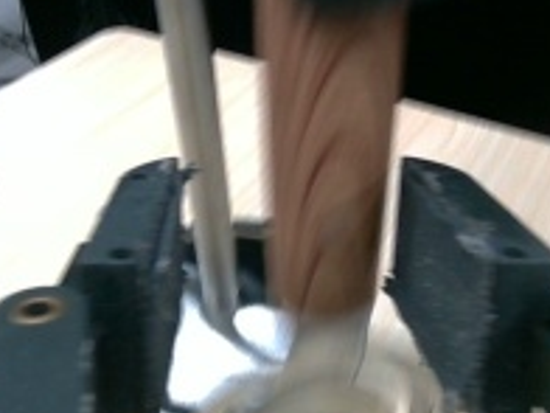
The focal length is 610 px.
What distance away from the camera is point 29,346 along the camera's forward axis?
0.198 ft

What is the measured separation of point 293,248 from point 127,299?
0.146 ft

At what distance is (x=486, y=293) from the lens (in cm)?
7.4

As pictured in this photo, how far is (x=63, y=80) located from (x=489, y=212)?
50.0 centimetres

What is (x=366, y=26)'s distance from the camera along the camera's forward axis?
8.9 cm

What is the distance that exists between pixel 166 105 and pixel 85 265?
1.394 ft

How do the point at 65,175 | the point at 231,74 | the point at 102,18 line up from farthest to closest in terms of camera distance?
1. the point at 102,18
2. the point at 231,74
3. the point at 65,175

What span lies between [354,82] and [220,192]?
177 mm

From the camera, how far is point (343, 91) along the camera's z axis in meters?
0.095

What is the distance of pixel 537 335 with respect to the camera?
75mm

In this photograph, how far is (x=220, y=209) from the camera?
0.897 feet

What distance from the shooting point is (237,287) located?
316 mm

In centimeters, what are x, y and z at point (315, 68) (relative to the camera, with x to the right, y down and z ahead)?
(0.6, -2.1, 9.3)

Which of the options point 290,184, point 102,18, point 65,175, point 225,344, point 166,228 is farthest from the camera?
point 102,18

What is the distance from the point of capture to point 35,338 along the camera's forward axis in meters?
0.062

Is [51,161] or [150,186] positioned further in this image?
[51,161]

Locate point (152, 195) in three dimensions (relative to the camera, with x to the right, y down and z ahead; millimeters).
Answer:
(-18, -2, 91)

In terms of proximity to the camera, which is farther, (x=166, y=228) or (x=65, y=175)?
(x=65, y=175)

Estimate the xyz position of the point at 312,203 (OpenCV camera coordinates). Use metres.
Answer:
(0.006, -0.001, 0.106)

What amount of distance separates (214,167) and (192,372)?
10.3 cm

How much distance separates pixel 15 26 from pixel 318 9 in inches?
81.53

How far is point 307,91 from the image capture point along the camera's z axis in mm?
95

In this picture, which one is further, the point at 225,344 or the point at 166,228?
the point at 225,344
